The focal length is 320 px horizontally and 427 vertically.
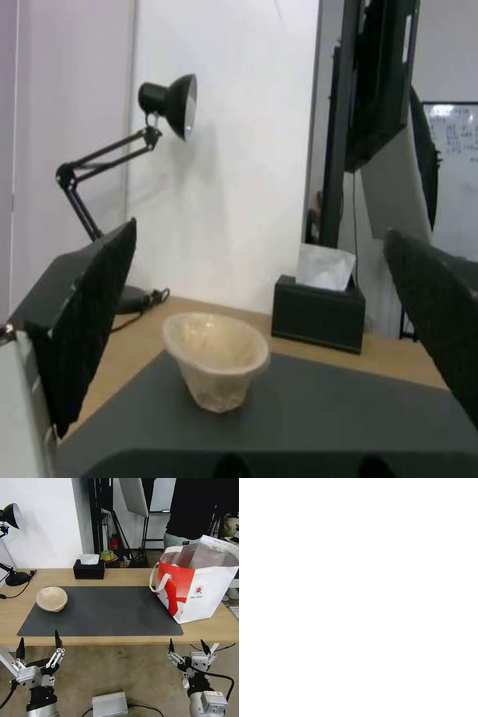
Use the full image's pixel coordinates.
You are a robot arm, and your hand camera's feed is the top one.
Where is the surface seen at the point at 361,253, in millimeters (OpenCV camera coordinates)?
(1065, 99, 2821)

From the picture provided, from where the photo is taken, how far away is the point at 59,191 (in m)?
1.01

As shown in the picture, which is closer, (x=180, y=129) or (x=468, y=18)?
(x=180, y=129)

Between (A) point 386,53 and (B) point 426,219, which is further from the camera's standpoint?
(B) point 426,219

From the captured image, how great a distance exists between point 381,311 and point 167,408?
2.71 meters

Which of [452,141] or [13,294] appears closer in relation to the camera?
[13,294]

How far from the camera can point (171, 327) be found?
527 millimetres

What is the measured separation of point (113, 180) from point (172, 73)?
0.30 meters

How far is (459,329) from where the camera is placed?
0.09 metres

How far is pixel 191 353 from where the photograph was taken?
0.54m

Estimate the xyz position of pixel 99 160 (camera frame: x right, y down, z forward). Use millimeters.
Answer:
(-425, -178, 973)

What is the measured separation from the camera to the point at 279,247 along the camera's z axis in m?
0.90

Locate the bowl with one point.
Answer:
[216,360]

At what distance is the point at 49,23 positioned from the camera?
0.99m

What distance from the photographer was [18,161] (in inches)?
40.95

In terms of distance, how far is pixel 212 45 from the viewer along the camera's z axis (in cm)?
92.1

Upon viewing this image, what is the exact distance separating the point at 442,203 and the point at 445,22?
1.08m

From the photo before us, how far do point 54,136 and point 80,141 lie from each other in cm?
9.6
